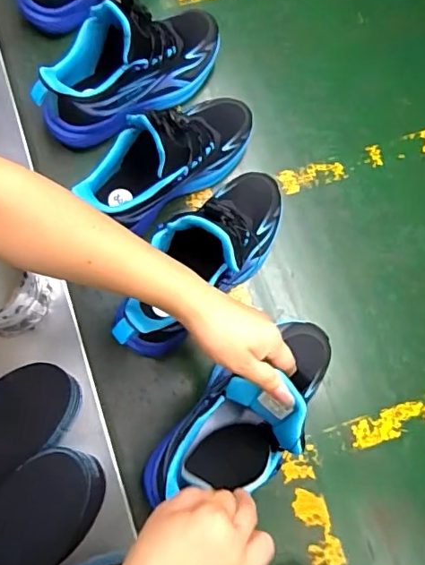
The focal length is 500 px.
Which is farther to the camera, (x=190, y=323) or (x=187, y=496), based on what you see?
(x=190, y=323)

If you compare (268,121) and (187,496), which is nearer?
(187,496)

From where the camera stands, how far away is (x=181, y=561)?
1.010 feet

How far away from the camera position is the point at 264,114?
62.9 centimetres

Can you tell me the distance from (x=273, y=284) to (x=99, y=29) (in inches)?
13.62

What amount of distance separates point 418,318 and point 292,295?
14.8cm

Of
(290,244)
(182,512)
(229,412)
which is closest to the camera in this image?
(182,512)

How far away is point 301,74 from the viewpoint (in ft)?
2.139

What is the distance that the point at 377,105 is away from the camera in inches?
25.59

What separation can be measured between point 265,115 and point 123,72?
0.203 meters

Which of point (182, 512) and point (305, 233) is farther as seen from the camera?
point (305, 233)

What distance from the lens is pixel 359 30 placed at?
676 millimetres

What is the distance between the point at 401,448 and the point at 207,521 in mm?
323

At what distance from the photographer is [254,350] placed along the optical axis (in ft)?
1.327

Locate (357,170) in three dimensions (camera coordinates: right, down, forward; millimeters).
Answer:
(177, -141, 626)

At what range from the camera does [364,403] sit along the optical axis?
0.571 metres

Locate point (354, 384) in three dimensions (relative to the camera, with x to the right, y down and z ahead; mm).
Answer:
(155, 111, 573)

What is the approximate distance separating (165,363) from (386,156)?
1.230ft

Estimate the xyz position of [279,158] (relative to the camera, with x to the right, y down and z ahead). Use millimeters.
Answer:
(81, -156, 619)

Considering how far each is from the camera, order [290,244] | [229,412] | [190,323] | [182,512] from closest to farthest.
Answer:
[182,512]
[190,323]
[229,412]
[290,244]

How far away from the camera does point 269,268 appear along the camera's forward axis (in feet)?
1.940

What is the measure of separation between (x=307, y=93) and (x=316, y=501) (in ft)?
1.593

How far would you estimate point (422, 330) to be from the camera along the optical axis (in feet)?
1.958
